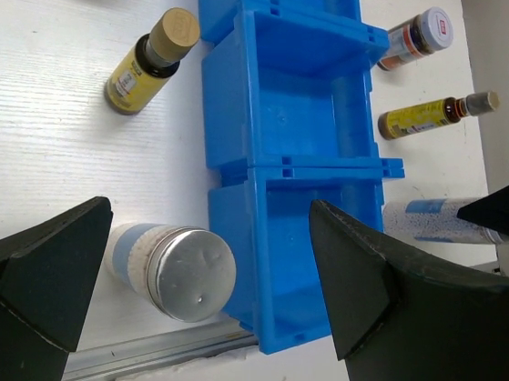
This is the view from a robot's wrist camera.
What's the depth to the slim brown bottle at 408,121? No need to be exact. 20 inches.
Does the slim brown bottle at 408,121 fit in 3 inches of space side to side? Yes.
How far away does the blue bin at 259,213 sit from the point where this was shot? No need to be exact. 12 inches.
